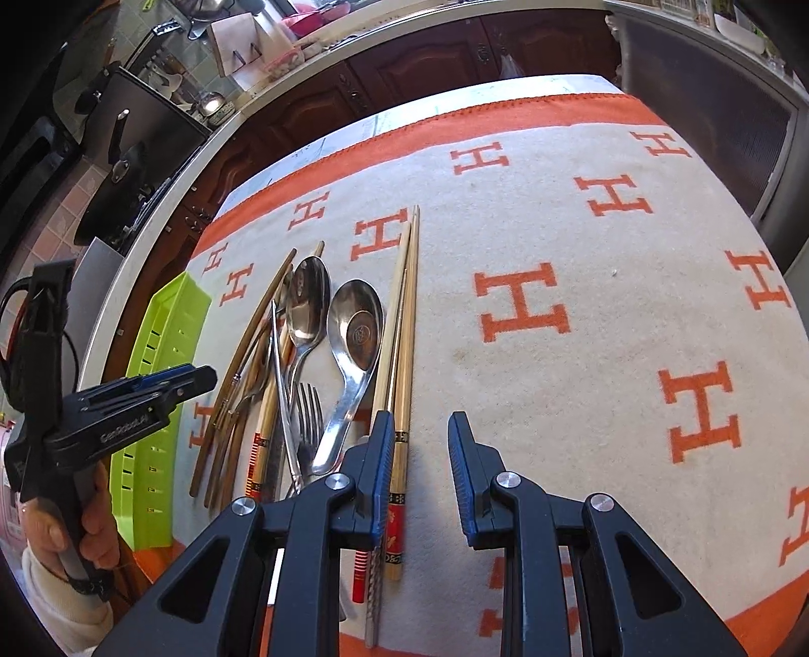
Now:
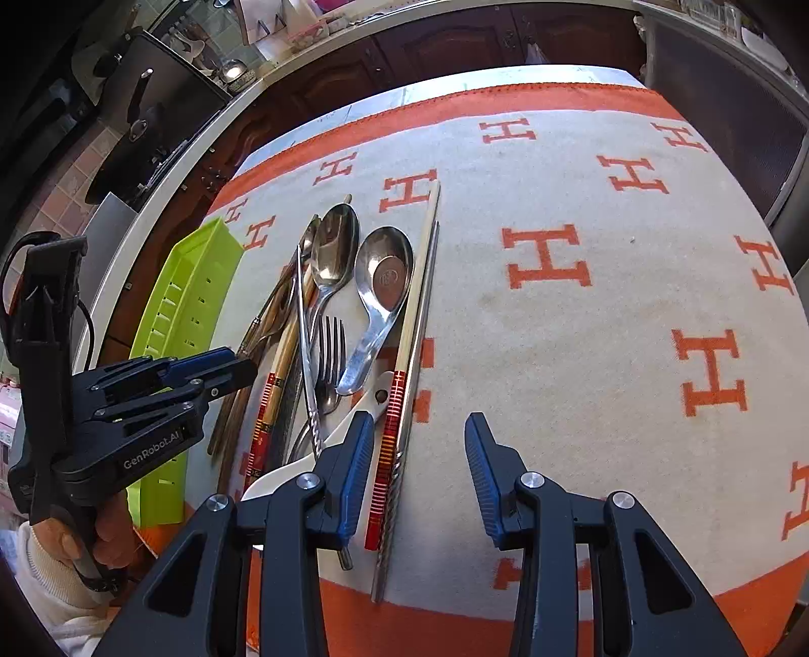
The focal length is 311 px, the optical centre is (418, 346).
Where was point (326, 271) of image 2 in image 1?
[301, 330]
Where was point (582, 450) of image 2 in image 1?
hidden
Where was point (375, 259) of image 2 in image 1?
[345, 319]
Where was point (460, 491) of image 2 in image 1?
[441, 550]
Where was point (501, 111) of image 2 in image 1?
[473, 136]
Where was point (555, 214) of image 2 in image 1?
[531, 251]
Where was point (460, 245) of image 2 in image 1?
[432, 295]
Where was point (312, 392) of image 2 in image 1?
[294, 455]
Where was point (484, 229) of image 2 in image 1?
[456, 275]
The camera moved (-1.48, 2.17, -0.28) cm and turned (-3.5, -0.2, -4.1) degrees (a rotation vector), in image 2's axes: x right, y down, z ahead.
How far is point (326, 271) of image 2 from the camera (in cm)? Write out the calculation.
Match in image 1: (301, 330)
Lens distortion: small
With the camera's turn undone = (301, 330) rotated by (3.5, 0.2, 4.1) degrees = (304, 303)
Parallax in y = 303 - 271 = 32 px
Pixels from centre = 303 - 346 = -43 px
Depth = (focal length · move down - pixels from centre · move ahead) / parallax = (311 · 2.17 - (-43) · (-0.28)) / 32 = (674.87 - 12.04) / 32 = 662.83 / 32 = 20.7 cm
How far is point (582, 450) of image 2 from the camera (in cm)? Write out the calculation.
Match in image 1: hidden, so can't triangulate
Estimated depth ≈ 11.9 cm
